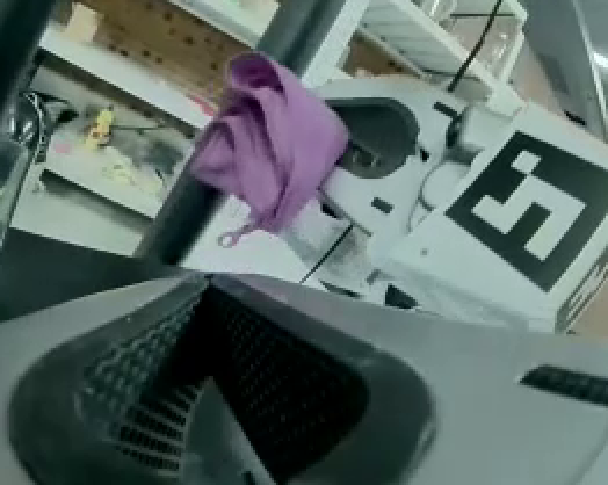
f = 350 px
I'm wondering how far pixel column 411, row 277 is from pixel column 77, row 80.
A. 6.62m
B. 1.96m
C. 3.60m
B.
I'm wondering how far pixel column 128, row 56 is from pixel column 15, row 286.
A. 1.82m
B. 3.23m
A.
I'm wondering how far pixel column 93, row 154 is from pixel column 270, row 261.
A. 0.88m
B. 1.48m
A.
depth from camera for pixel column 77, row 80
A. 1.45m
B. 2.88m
A.
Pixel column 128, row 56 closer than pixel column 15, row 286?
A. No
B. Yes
A.
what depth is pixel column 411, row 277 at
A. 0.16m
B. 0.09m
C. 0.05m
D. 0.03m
A.
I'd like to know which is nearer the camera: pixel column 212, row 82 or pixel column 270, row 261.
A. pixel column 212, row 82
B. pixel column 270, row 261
B.
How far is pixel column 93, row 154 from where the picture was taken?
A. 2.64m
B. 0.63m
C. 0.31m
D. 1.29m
D.
